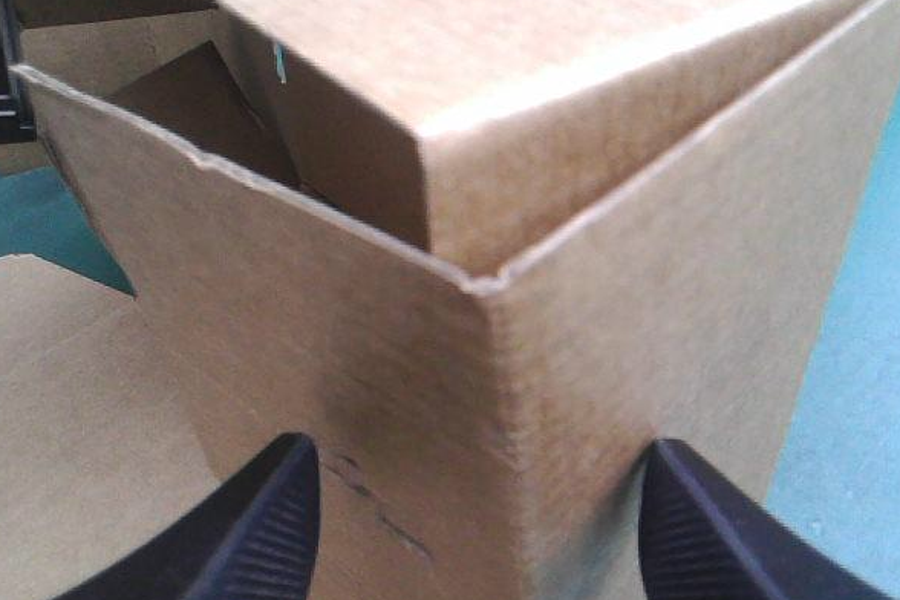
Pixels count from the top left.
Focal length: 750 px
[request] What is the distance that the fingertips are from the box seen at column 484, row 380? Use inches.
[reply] 1.7 in.
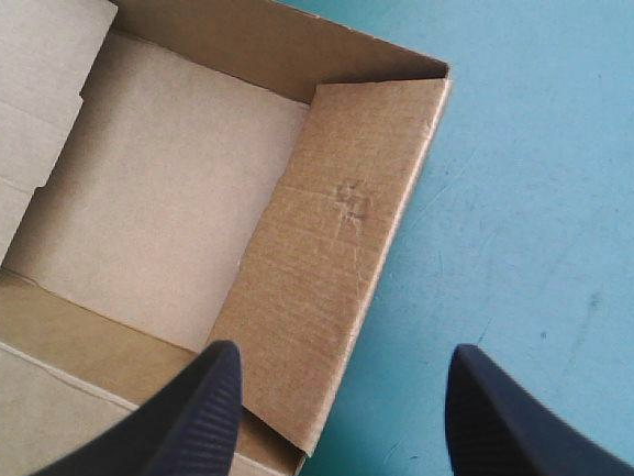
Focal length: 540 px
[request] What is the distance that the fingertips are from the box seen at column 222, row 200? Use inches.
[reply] 9.9 in.
